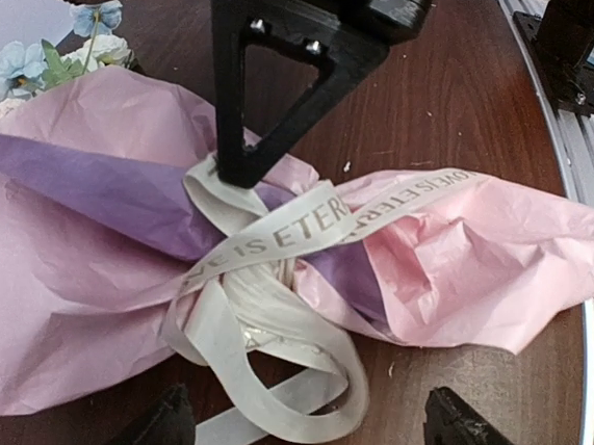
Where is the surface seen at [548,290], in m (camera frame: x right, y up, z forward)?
(0.093, -0.025, 0.104)

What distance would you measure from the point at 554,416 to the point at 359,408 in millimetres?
128

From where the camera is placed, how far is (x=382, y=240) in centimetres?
16.7

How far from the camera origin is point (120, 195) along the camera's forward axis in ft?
0.419

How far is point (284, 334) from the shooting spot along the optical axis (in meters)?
0.150

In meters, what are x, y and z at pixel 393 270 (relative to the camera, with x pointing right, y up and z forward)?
(0.046, -0.023, 0.162)

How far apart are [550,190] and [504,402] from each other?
170mm

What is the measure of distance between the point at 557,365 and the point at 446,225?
0.425 ft

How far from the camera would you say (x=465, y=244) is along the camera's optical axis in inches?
5.67

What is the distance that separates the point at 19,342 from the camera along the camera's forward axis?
107mm

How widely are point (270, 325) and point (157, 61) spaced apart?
0.352 meters

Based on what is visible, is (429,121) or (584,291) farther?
(429,121)

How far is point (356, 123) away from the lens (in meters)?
0.277

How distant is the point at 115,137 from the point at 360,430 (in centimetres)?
22.9

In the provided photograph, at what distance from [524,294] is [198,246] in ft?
0.445

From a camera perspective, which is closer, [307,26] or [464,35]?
[307,26]

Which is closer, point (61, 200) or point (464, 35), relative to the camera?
point (61, 200)

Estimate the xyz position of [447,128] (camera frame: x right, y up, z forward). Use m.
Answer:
(0.126, 0.079, 0.268)

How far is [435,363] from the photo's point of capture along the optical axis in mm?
182

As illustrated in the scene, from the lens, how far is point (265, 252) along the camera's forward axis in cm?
13.3

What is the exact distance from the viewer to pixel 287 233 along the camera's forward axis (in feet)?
0.433

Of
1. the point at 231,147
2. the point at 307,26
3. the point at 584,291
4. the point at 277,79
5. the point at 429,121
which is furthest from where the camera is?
the point at 277,79

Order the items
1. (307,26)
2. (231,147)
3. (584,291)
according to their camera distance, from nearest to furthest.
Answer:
(307,26)
(231,147)
(584,291)
